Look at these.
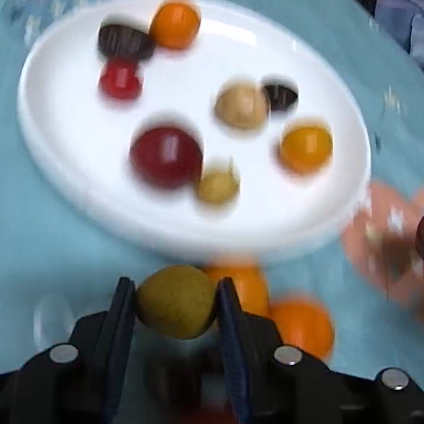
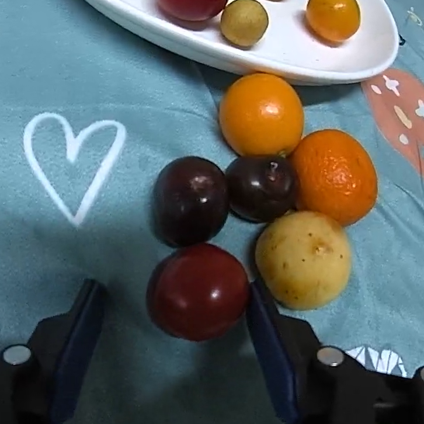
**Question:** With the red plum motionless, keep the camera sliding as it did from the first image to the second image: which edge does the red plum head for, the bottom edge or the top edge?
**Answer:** the bottom edge

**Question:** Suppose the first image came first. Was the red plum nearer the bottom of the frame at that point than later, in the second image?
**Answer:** no

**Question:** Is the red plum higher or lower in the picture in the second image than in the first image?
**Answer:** lower

